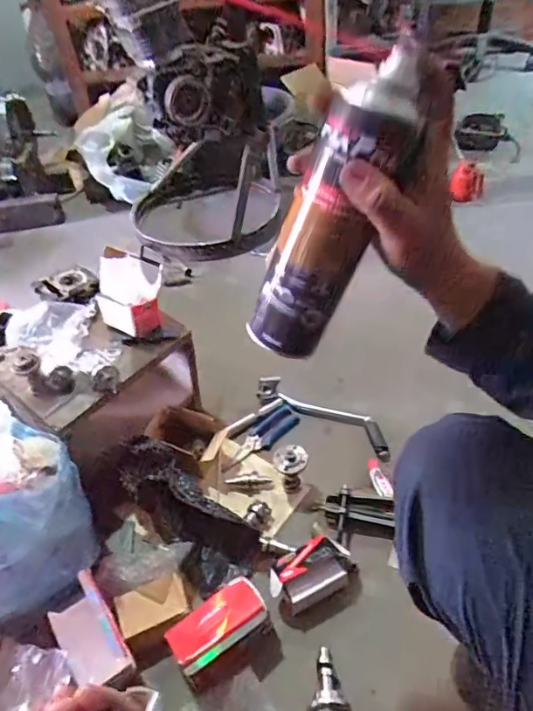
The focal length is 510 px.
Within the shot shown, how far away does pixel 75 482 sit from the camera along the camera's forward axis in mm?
662

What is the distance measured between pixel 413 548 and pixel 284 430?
54.6 centimetres

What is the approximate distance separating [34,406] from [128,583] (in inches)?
12.01

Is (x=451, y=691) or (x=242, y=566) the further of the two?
(x=242, y=566)

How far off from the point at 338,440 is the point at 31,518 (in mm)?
645

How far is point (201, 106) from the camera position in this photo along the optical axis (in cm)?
120.6

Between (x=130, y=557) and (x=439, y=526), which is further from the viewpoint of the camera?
(x=130, y=557)

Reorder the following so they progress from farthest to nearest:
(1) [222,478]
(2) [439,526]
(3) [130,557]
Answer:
(1) [222,478] > (3) [130,557] > (2) [439,526]

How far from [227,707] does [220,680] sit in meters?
0.030

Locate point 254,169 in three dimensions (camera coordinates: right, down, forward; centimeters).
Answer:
(-3.5, -54.8, 149.0)

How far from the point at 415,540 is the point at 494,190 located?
1.526 metres

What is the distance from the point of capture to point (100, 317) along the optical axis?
900 millimetres

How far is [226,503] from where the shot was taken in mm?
878

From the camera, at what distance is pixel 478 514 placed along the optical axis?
1.353 feet

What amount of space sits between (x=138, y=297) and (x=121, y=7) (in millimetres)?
697

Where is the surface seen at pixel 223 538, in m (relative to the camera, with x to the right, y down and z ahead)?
(-0.067, 0.282, 0.777)

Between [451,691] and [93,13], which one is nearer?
[451,691]

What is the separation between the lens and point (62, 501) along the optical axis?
623mm

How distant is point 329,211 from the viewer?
33.8 centimetres

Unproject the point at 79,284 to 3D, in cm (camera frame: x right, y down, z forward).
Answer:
(-45.1, -17.1, 121.4)

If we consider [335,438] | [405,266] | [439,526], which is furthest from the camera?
[335,438]

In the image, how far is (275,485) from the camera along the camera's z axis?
34.44 inches

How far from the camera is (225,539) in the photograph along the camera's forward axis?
77.6 cm
